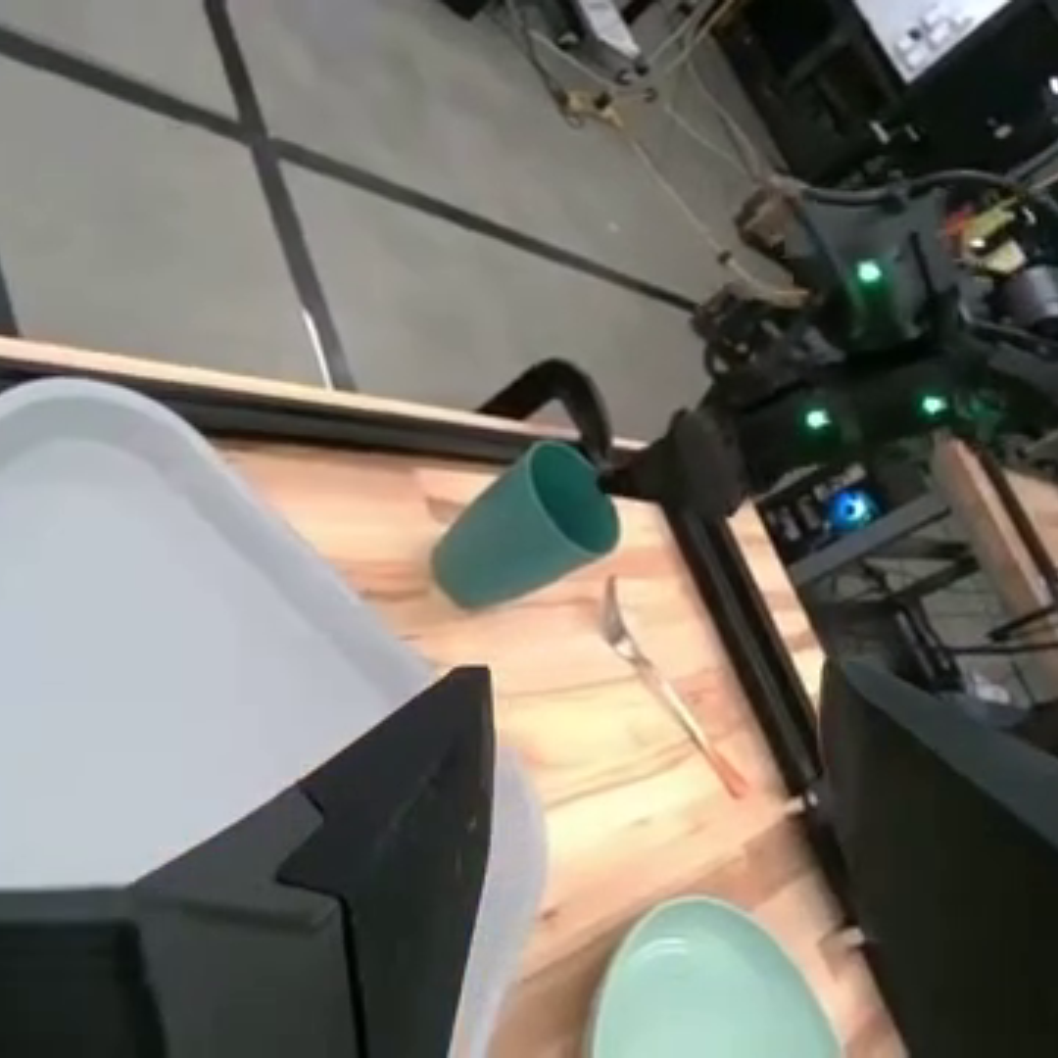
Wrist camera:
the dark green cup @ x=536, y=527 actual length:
119 mm.
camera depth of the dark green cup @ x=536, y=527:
544 mm.
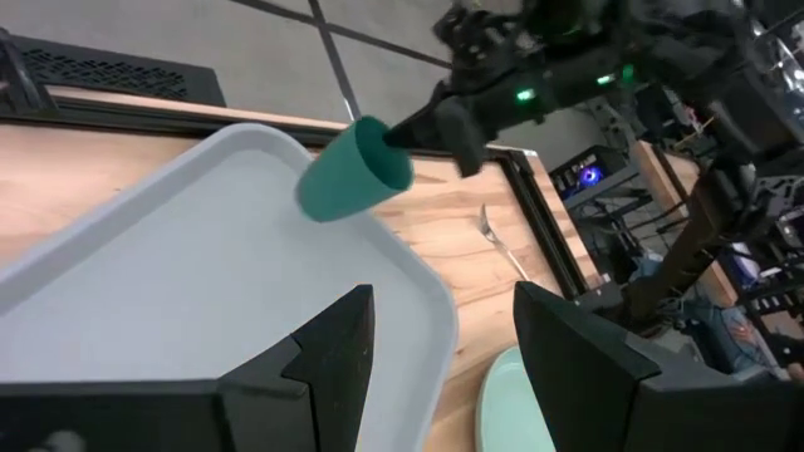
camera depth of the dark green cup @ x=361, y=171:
366 mm.
